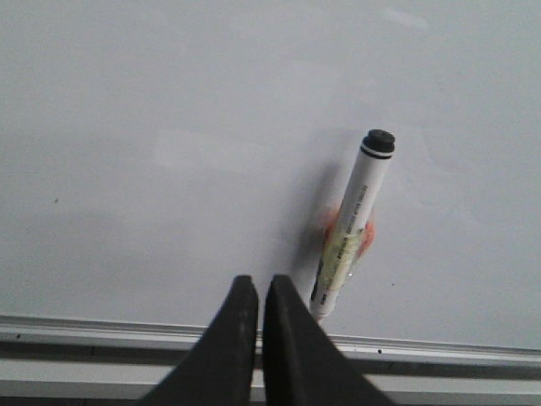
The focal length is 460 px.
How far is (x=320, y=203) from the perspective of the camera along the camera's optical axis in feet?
0.830

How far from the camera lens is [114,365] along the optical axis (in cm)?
32.5

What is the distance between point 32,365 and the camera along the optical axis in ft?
1.012

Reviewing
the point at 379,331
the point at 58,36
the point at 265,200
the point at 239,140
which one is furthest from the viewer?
the point at 379,331

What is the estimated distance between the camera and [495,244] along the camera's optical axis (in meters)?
0.292

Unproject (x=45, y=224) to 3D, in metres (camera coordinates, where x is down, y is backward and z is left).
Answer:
(0.011, -0.233, 0.114)

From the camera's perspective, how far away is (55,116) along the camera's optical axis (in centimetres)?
19.9

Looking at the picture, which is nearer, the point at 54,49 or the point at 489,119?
the point at 54,49

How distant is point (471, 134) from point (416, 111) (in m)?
0.036

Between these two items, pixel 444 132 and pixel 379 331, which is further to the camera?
pixel 379 331

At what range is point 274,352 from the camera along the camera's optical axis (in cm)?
9.2

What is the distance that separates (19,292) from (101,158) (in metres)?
0.101

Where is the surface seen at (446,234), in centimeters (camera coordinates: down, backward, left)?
(1.9, -28.0, -10.6)

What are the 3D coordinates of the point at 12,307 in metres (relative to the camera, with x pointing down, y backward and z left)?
(0.059, -0.264, 0.146)

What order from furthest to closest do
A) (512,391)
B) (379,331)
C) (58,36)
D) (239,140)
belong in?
(512,391), (379,331), (239,140), (58,36)

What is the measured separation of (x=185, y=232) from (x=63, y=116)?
0.281 feet

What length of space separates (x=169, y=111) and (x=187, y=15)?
4.3 centimetres

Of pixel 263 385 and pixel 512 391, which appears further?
pixel 512 391

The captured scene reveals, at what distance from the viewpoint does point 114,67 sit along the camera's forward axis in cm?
19.0

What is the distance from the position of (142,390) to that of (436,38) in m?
0.291

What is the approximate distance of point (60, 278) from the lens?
0.838ft

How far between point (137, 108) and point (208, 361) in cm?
15.2

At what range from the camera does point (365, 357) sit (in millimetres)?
341
